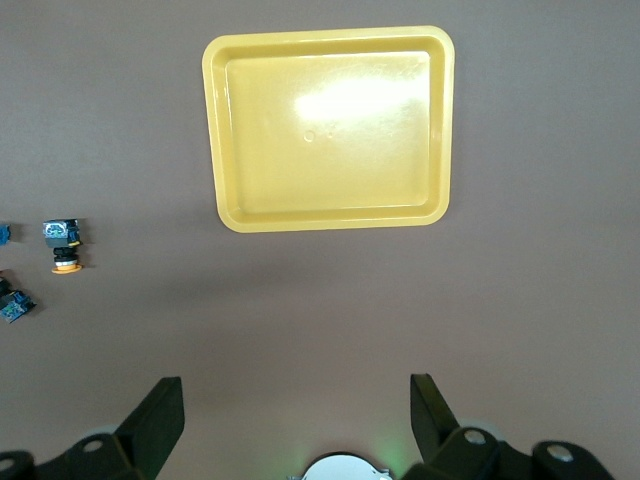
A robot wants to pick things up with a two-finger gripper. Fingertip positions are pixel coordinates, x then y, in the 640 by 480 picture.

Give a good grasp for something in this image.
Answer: [[52, 268], [96, 267]]

